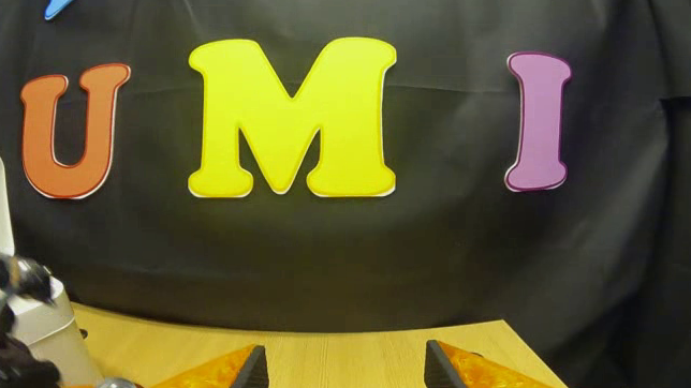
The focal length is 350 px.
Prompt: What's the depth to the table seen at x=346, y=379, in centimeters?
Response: Around 57.5 cm

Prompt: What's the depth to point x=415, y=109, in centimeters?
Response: Around 63.2 cm

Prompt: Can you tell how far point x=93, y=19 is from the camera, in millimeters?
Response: Around 543 mm

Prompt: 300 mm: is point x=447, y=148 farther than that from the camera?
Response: Yep

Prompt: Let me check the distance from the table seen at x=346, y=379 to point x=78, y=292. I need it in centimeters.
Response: Around 71.4 cm

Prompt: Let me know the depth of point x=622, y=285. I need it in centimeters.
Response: Around 75.9 cm

